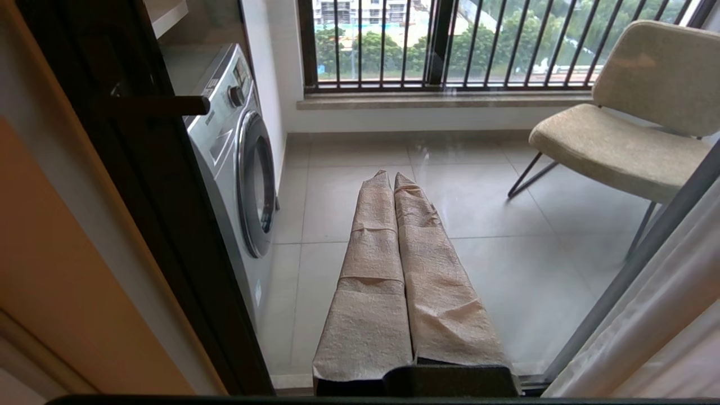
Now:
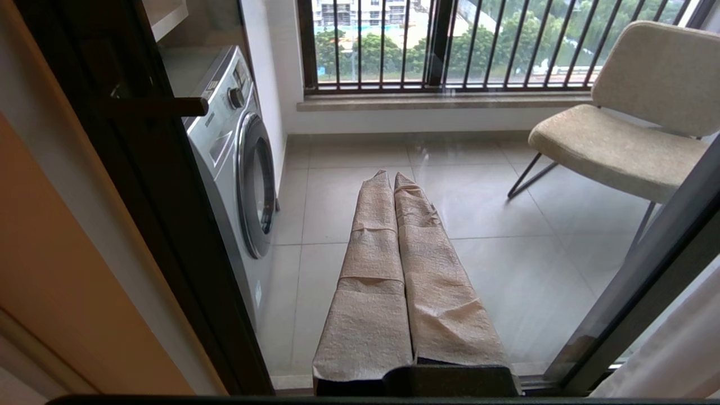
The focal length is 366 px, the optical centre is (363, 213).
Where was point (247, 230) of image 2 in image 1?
[247, 229]
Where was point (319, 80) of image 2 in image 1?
[319, 78]
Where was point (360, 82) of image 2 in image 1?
[360, 80]
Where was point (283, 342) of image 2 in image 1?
[282, 341]
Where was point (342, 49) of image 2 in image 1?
[342, 47]
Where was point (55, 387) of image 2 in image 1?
[55, 387]
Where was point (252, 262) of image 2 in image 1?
[252, 261]
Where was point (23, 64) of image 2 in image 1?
[22, 62]
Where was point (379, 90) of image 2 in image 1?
[379, 88]
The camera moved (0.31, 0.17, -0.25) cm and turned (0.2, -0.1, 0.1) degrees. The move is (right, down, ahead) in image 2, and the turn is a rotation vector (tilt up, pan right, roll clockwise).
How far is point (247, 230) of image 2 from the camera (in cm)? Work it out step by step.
In image 1: (247, 229)
Lens distortion: small
With the camera's turn undone = (247, 229) rotated by (-0.2, 0.1, -0.1) degrees = (248, 230)
Disparity in x = 248 - 247 = 1 px, too small to triangulate
Depth by eye ~ 106.8 cm
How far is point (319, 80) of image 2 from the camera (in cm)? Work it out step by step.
In image 1: (319, 78)
Lens distortion: small
With the camera's turn undone = (319, 78) rotated by (-0.2, 0.1, -0.1) degrees = (319, 80)
Disparity in x = 319 - 319 = 0 px, too small to triangulate
Depth by eye ~ 212.7 cm
